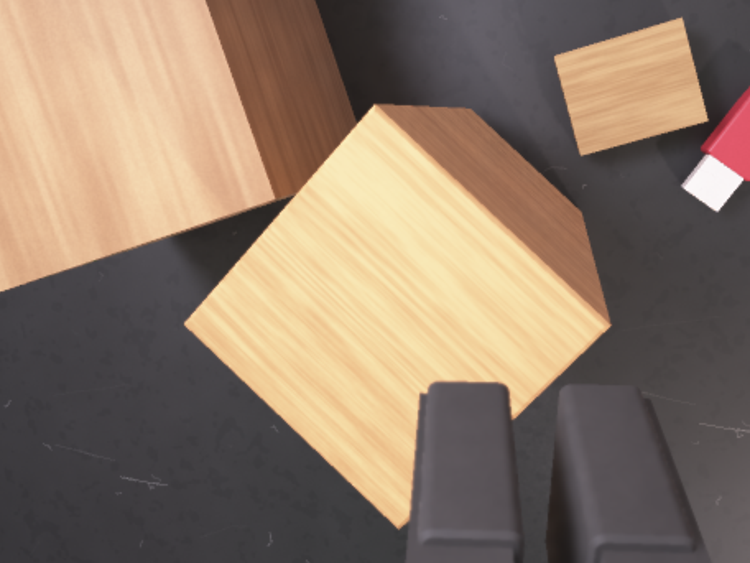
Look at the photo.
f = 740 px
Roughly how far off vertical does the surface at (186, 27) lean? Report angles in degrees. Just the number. 90
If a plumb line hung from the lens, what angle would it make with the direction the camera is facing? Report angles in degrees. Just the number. 19
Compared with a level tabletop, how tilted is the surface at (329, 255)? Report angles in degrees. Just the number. 0
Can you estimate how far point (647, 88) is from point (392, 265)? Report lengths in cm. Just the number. 15
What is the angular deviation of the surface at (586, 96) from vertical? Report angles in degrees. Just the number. 90
